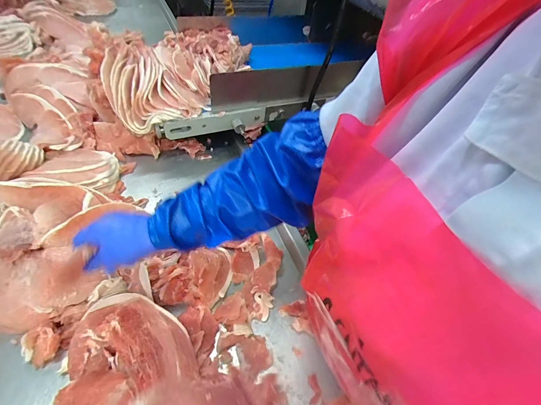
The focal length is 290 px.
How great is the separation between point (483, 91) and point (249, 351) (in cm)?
46.0

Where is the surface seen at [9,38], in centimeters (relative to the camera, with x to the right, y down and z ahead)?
(-112.3, -70.8, 125.0)

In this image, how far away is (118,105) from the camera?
71.3cm

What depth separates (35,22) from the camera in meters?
1.290

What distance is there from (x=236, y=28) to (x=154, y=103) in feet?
1.621

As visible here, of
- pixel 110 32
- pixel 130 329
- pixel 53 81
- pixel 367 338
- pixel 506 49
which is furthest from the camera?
pixel 110 32

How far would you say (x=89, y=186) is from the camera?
24.77 inches

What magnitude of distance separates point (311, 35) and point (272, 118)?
497mm

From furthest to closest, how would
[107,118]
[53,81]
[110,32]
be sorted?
[110,32] → [53,81] → [107,118]

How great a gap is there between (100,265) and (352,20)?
0.774m

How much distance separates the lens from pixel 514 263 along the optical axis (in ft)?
0.417

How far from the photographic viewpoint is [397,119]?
0.207 metres

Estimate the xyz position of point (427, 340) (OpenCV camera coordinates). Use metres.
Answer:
(0.090, 0.079, 0.167)

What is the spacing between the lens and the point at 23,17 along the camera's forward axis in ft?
4.208

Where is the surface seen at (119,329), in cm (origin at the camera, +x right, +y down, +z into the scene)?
(-21.8, 18.3, 42.1)

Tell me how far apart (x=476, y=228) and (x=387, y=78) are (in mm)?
133

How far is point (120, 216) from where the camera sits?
427mm

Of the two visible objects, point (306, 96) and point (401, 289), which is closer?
point (401, 289)

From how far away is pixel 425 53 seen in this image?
0.625 feet

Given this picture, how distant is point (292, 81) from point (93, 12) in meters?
1.578

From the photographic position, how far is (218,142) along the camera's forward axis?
2.747ft

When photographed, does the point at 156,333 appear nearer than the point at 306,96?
Yes

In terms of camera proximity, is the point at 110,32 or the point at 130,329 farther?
the point at 110,32
